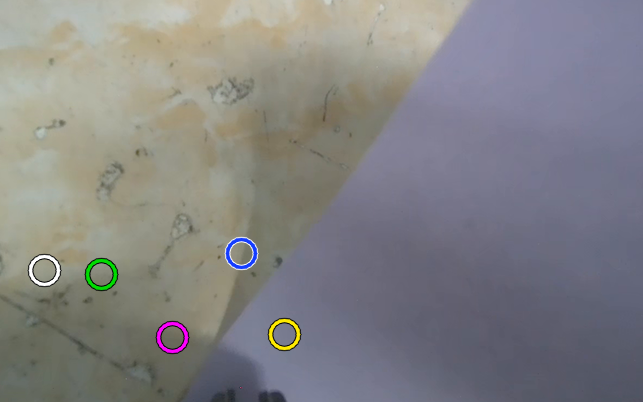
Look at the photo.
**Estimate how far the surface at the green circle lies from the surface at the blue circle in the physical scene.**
Approximately 3.7 centimetres.

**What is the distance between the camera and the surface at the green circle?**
It's about 8.1 centimetres away.

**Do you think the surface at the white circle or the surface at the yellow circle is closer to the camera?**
The surface at the white circle is closest.

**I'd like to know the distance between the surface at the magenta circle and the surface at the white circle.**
I get 3.5 centimetres.

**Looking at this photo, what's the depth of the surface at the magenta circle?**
8.9 centimetres or so.

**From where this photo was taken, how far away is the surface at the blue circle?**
It's 10.2 centimetres away.

